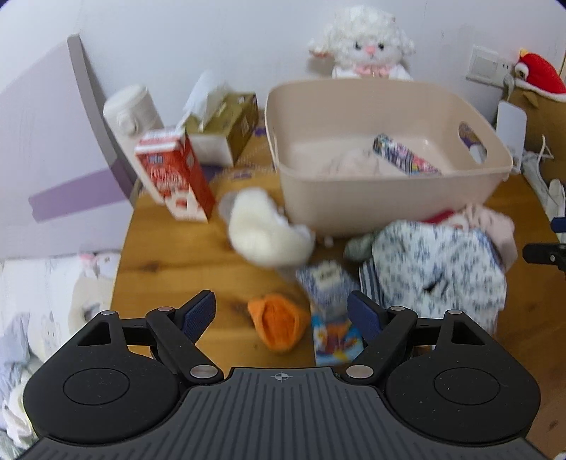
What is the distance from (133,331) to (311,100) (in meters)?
0.38

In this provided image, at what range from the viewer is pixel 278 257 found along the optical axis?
0.28 metres

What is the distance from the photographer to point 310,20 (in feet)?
1.17

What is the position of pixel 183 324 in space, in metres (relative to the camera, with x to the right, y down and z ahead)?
(-0.041, 0.035, 0.097)

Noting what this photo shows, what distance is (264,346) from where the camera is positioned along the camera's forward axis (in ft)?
0.85

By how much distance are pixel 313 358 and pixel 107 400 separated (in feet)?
0.77

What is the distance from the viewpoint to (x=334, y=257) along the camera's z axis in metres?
0.30

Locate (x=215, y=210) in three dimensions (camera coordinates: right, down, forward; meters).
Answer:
(-0.098, -0.037, 0.358)

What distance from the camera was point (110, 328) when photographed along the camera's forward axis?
0.07 meters

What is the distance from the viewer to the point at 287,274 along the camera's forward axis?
300 millimetres

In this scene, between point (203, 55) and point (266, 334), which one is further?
point (203, 55)

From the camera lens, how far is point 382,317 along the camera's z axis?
3.93 inches

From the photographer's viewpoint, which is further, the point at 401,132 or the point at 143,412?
the point at 401,132

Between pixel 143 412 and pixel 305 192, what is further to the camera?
pixel 305 192

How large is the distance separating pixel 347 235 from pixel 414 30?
0.45 metres

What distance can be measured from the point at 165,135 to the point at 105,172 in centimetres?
45.1

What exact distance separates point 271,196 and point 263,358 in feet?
0.67

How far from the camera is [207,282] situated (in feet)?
0.99

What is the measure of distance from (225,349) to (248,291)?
0.07m

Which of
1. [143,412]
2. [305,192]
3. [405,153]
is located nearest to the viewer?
[143,412]

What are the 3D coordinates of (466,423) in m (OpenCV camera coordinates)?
(0.039, 0.040, 0.036)

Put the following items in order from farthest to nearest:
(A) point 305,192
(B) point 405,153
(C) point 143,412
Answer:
(B) point 405,153
(A) point 305,192
(C) point 143,412

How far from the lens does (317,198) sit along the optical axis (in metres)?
0.25
